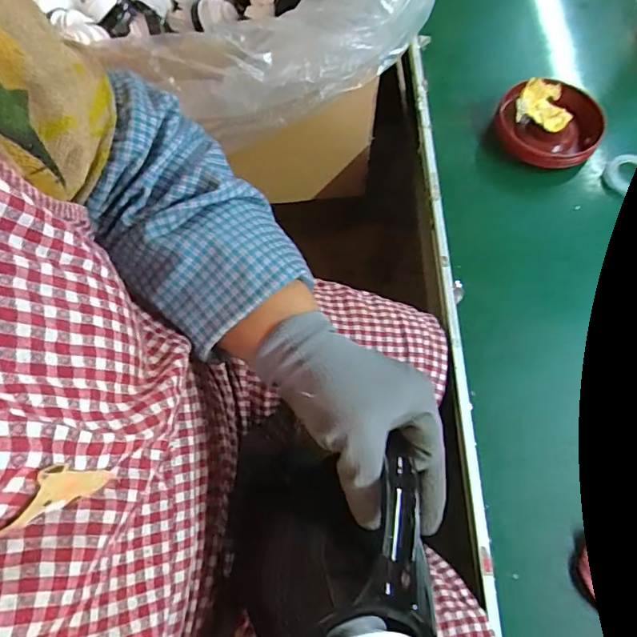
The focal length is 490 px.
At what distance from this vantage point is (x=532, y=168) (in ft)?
1.99

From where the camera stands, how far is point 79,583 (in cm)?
19.3

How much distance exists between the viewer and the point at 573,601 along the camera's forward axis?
41.1cm

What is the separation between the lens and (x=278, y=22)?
21.76 inches

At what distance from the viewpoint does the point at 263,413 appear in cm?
44.3

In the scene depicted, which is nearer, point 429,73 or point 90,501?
point 90,501

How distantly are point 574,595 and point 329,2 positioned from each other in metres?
0.65

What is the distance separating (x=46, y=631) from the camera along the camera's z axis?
0.18 metres

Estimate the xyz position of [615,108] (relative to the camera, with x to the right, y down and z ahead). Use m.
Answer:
(0.444, -0.313, 0.737)

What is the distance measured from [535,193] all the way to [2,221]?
1.862 ft

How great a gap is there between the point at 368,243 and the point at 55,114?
2.973 ft

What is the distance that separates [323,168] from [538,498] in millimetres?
495

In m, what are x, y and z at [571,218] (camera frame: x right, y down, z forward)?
(0.299, -0.117, 0.583)

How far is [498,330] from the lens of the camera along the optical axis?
0.52 metres

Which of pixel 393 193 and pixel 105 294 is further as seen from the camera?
pixel 393 193

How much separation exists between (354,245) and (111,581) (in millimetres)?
954

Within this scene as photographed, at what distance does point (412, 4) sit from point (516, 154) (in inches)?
8.34

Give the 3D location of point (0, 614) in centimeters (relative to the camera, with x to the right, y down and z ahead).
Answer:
(-10.7, 10.0, 16.7)

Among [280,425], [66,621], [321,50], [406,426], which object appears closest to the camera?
[66,621]

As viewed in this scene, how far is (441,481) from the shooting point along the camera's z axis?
0.30 metres

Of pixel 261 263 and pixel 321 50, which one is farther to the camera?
pixel 321 50

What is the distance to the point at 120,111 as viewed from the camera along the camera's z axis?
294mm

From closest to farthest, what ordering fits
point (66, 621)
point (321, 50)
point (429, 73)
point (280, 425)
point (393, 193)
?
1. point (66, 621)
2. point (280, 425)
3. point (321, 50)
4. point (429, 73)
5. point (393, 193)
